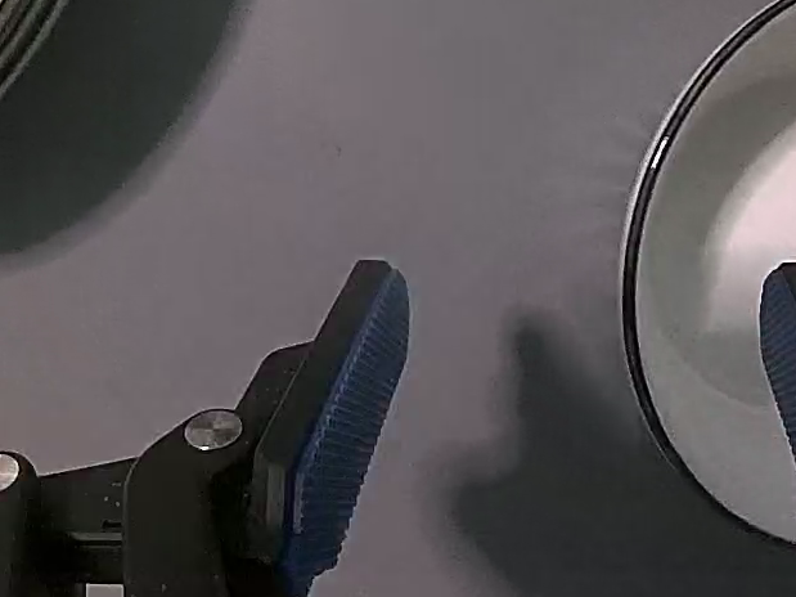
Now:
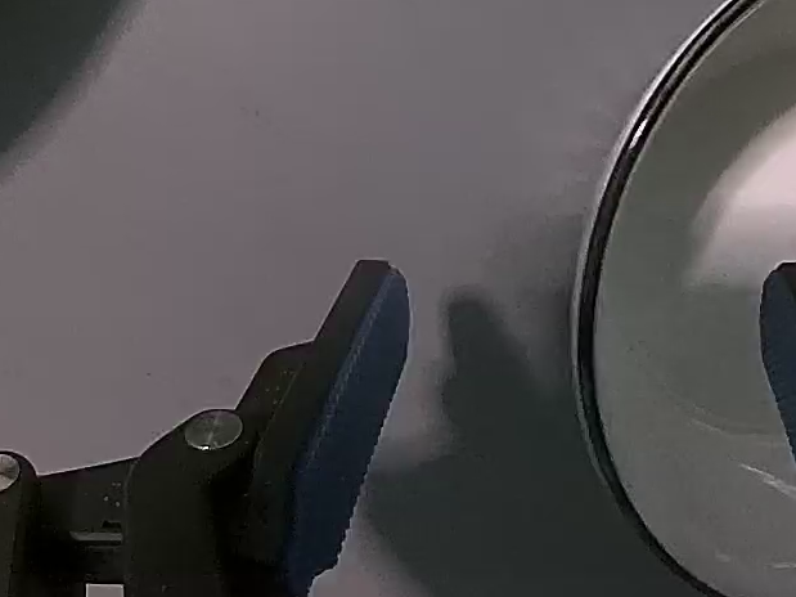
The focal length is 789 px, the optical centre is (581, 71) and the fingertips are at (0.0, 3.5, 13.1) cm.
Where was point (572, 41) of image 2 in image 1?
[600, 75]
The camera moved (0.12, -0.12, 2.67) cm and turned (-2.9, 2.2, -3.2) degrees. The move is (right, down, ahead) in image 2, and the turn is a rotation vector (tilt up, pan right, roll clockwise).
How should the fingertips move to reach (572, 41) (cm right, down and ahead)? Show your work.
Same point in image 1: (600, 75)
Lens distortion: small
With the camera's turn undone = (600, 75) rotated by (2.9, -2.2, 3.2) degrees = (571, 35)
Parallax in y = 35 - 41 = -6 px, too small to triangulate
Depth by eye: about 16.7 cm
Right of the camera = (x - centre x) * depth / focal length = (572 - 581) * 16.7 / 789 = -0.2 cm
Down from the camera = (y - centre y) * depth / focal length = (41 - 71) * 16.7 / 789 = -0.6 cm
Offset = (right, down, depth) - fingertips = (-0.2, -0.6, 16.7) - (0.0, 3.5, 13.1) = (-0.2, -4.1, 3.6) cm
Between the fingers? no
